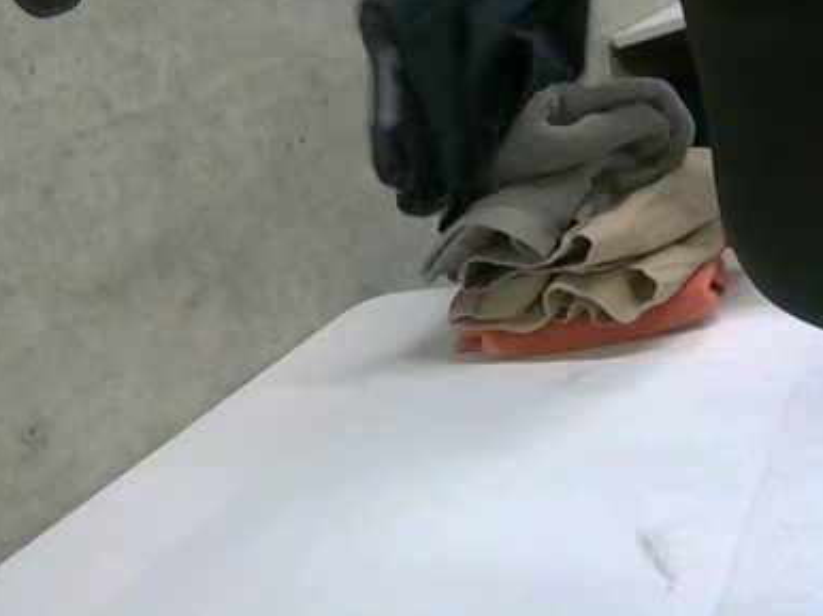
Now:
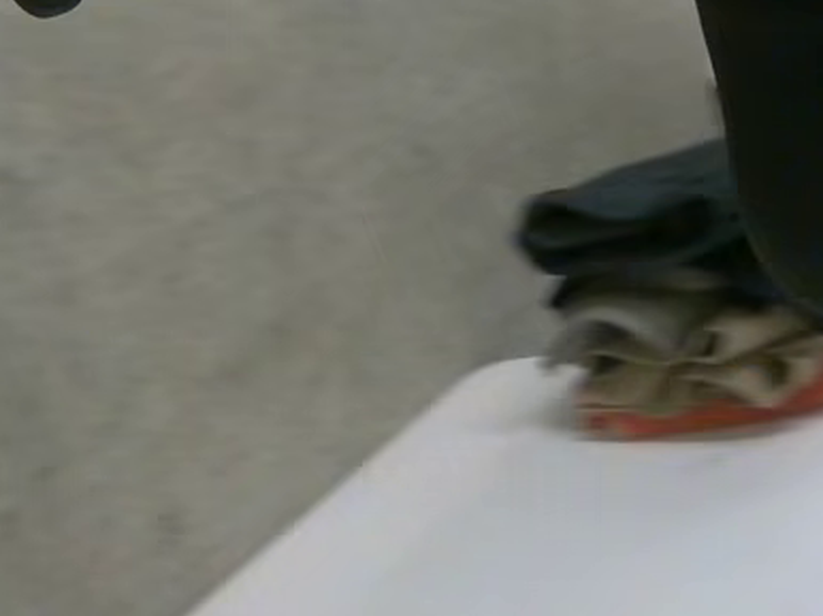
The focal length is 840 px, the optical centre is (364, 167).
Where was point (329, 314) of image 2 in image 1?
[213, 238]
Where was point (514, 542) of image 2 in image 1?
[379, 452]
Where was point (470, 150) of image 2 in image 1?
[367, 87]
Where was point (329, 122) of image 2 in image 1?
[224, 45]
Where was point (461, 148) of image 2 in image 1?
[359, 84]
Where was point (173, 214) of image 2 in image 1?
[52, 123]
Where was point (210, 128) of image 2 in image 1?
[96, 39]
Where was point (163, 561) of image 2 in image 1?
[24, 474]
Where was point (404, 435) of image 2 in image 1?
[283, 362]
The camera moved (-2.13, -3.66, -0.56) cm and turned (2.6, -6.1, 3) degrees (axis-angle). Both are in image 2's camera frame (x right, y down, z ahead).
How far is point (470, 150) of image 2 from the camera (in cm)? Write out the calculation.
Match in image 1: (367, 87)
Lens distortion: small
Corrected for the turn = (367, 87) rotated by (-2.6, 6.1, -3) degrees = (453, 123)
Shift in y = 123 - 150 = -27 px
Pixels from centre = 123 - 167 = -44 px
Depth = (focal length * move down - pixels from centre * move ahead) / shift = (840 * (-3.66) - (-44) * (-0.56)) / (-27) = (-3074.4 - 24.64) / (-27) = -3099.04 / (-27) = 114.8 cm
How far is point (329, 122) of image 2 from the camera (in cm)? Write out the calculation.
Match in image 1: (224, 45)
Lens distortion: small
Corrected for the turn = (224, 45) rotated by (-2.6, 6.1, -3) degrees = (310, 90)
Shift in y = 90 - 122 = -32 px
Pixels from centre = 90 - 167 = -77 px
Depth = (focal length * move down - pixels from centre * move ahead) / shift = (840 * (-3.66) - (-77) * (-0.56)) / (-32) = (-3074.4 - 43.12) / (-32) = -3117.52 / (-32) = 97.4 cm
